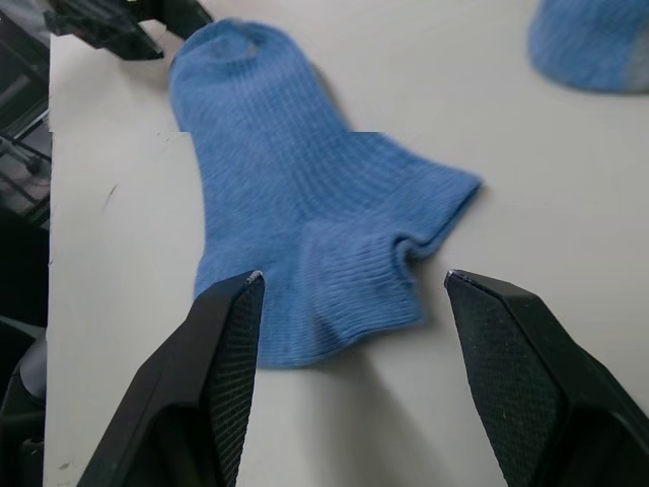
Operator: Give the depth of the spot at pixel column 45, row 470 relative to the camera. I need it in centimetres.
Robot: 13.9 cm
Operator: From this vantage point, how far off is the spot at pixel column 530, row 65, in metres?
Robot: 0.134 m
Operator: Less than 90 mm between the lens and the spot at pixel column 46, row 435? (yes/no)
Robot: no
